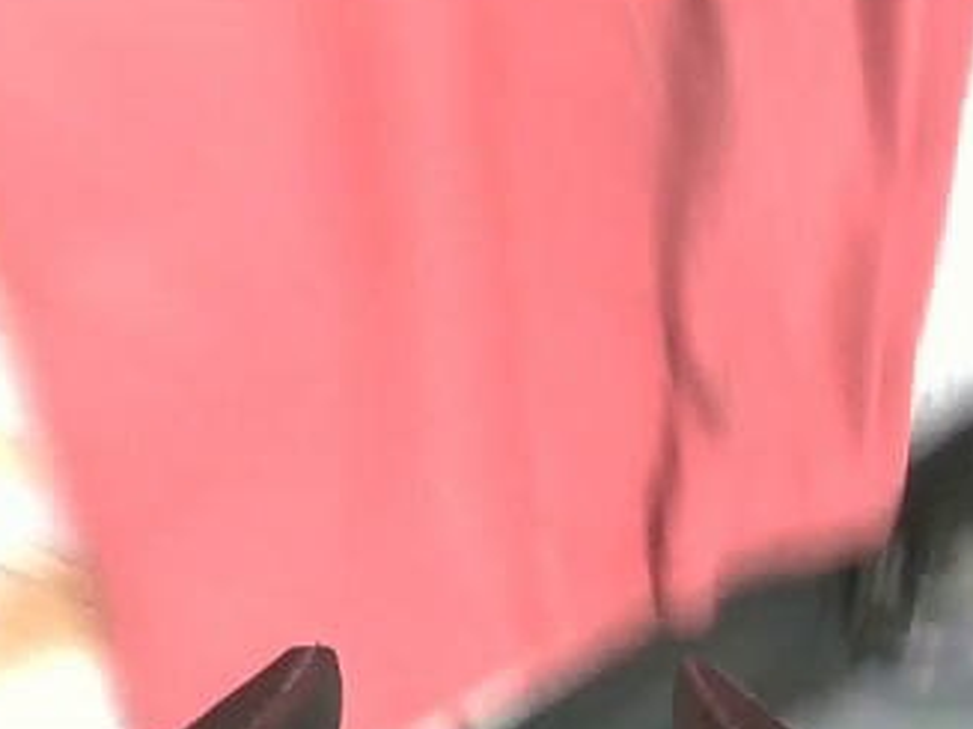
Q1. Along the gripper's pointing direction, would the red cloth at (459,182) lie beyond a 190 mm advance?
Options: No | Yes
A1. No

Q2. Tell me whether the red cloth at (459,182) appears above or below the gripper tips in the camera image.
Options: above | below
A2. above

